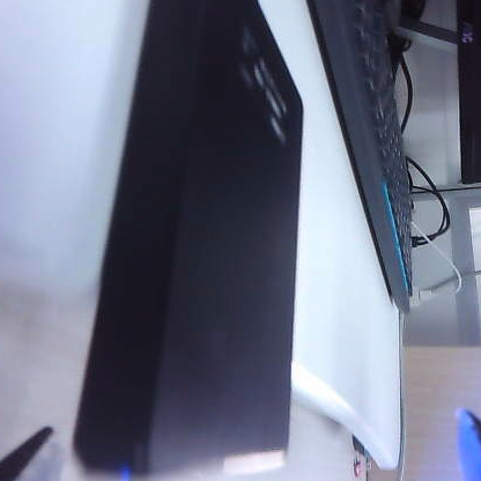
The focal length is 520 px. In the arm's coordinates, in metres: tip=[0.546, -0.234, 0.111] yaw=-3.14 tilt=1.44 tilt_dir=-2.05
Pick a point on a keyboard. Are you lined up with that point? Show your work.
Keyboard: at (370, 105)
Going straight down, the gripper lands at: (198, 434)
Error right in the image ≈ 0.148 m
Error up in the image ≈ 0.225 m
Image right, in the arm's axes = (cos(yaw), sin(yaw)) = (cos(-3.14), sin(-3.14)) = (-1.000, -0.002)
Image up, in the arm's axes = (-sin(yaw), cos(yaw)) = (0.002, -1.000)
Move = error right × image right + error up × image up = 0.148 × (-1.000, -0.002) + 0.225 × (0.002, -1.000) = (-0.148, -0.225) m
Goal = tip + move = (0.546, -0.234) + (-0.148, -0.225) = (0.398, -0.459) m
Length of the move = √((-0.148)² + (-0.225)²) = 0.269 m
Lined up (within 0.02 m)? 0.269 ≥ 0.02, so no
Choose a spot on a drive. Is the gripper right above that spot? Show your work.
Drive: at (201, 245)
Going straight down, the gripper lands at: (198, 434)
Error right in the image ≈ -0.013 m
Error up in the image ≈ 0.033 m
Image right, in the arm's axes = (cos(yaw), sin(yaw)) = (cos(-3.14), sin(-3.14)) = (-1.000, -0.002)
Image up, in the arm's axes = (-sin(yaw), cos(yaw)) = (0.002, -1.000)
Move = error right × image right + error up × image up = -0.013 × (-1.000, -0.002) + 0.033 × (0.002, -1.000) = (0.013, -0.033) m
Goal = tip + move = (0.546, -0.234) + (0.013, -0.033) = (0.559, -0.267) m
Length of the move = √(0.013² + (-0.033)²) = 0.035 m
Lined up (within 0.02 m)? 0.035 ≥ 0.02, so no
